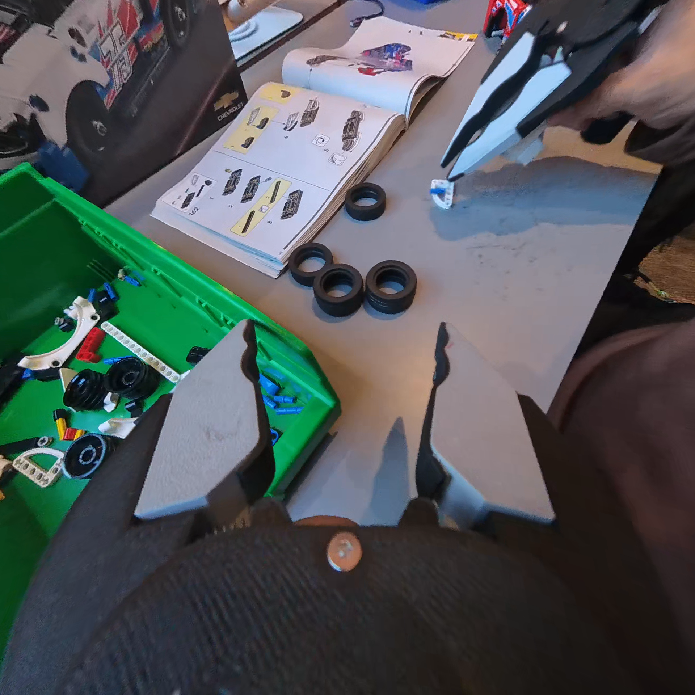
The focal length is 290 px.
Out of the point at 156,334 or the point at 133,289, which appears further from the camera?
the point at 133,289

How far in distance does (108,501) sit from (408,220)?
0.312 metres

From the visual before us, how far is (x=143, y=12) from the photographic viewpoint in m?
0.291

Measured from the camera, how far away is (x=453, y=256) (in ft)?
0.913

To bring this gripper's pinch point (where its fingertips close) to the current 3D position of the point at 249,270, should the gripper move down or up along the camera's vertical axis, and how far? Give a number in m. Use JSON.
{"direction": "up", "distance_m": 0.062}

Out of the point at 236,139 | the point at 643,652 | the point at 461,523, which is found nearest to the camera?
the point at 643,652

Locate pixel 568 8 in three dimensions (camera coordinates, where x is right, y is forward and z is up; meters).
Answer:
(0.156, 0.206, 0.240)

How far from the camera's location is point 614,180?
0.302 meters

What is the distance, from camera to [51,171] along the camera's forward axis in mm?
299

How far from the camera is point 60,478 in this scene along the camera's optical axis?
8.54 inches

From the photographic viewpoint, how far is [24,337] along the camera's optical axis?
0.859ft

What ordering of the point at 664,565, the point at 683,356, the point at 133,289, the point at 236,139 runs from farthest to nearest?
the point at 236,139
the point at 133,289
the point at 683,356
the point at 664,565

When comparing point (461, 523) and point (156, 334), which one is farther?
point (156, 334)

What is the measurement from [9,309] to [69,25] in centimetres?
25.9

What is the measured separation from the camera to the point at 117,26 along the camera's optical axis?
0.283 m

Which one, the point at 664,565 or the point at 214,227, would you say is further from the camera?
the point at 214,227

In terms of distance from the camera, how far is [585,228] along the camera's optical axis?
0.279 meters

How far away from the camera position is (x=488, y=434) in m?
0.075

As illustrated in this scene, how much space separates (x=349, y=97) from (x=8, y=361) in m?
0.463

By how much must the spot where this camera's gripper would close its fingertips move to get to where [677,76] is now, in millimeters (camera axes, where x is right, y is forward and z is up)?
(230, 51, 173)

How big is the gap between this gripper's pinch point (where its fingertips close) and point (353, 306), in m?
0.102

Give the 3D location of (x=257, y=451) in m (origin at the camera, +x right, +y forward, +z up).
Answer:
(-0.022, 0.071, -0.025)

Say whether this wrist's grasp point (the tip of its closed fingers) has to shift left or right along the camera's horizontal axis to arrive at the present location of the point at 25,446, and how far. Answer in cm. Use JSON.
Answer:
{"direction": "left", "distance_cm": 24.9}

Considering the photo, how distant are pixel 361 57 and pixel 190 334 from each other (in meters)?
0.490

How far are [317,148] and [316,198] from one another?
7.1 cm

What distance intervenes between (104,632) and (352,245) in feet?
0.965

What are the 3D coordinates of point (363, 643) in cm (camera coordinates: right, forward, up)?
(0.2, 4.0, -4.1)
